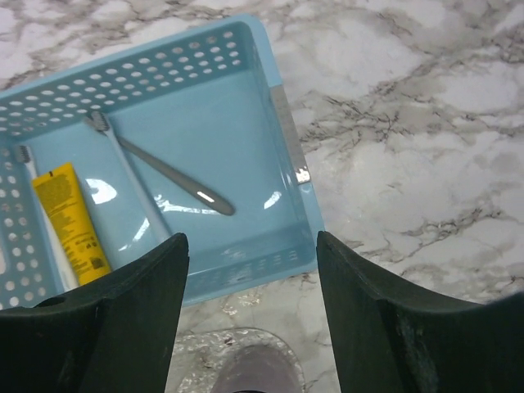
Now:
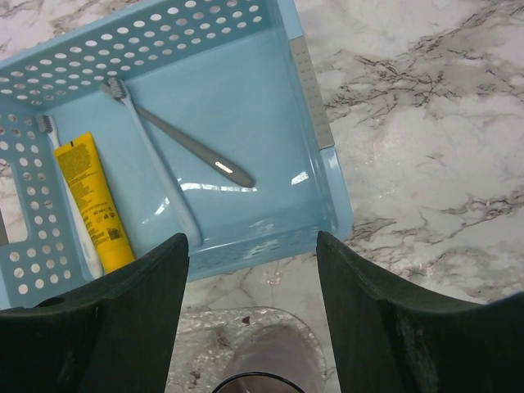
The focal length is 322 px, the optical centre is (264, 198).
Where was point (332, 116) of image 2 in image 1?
[304, 150]
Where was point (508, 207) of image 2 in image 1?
[455, 228]
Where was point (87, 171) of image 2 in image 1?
[68, 201]
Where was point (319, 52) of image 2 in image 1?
[292, 92]
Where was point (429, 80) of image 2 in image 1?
[387, 119]
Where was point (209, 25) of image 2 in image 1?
[192, 67]
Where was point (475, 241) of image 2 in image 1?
[430, 258]
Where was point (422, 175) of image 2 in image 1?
[384, 202]
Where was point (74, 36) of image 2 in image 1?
[63, 76]
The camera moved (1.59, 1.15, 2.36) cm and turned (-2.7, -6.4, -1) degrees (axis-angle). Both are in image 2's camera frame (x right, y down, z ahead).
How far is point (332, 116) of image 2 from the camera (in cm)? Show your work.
Match in image 1: (304, 150)
Lens distortion: small
Corrected for the turn = (304, 150) rotated by (2.7, 6.4, 1) degrees = (343, 134)
Disparity in y = 134 - 116 = 18 px
Pixels from centre = 134 - 198 = -64 px
Depth = (focal length * move down - pixels from centre * move ahead) / disparity = (322 * 1.15 - (-64) * 2.36) / 18 = (370.3 - (-151.04)) / 18 = 521.34 / 18 = 29.0 cm
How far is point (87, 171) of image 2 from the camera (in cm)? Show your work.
Match in image 1: (68, 201)
Lens distortion: small
Corrected for the turn = (68, 201) rotated by (2.7, 6.4, 1) degrees = (114, 183)
Disparity in x = 114 - 87 = 27 px
Pixels from centre = 114 - 264 = -150 px
Depth = (focal length * move right - pixels from centre * move ahead) / disparity = (322 * 1.59 - (-150) * 2.36) / 27 = (511.98 - (-354)) / 27 = 865.98 / 27 = 32.1 cm
